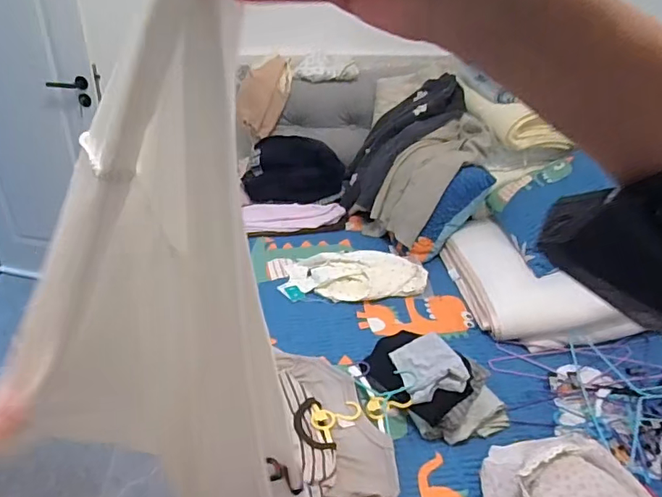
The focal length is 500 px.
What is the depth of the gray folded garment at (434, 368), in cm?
113.6
